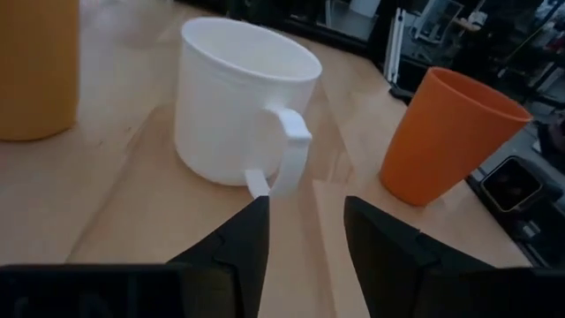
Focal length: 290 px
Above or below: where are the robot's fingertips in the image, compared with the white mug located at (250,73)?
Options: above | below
below
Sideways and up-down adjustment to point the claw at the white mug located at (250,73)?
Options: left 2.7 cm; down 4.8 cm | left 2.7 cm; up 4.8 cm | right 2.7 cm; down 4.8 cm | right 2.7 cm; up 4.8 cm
left 2.7 cm; up 4.8 cm
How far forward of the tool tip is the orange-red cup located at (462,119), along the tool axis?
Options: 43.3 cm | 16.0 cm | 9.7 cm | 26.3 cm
9.7 cm
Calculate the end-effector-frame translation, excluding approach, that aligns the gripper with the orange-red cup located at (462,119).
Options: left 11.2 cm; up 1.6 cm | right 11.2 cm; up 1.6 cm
right 11.2 cm; up 1.6 cm
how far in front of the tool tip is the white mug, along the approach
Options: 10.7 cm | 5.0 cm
5.0 cm
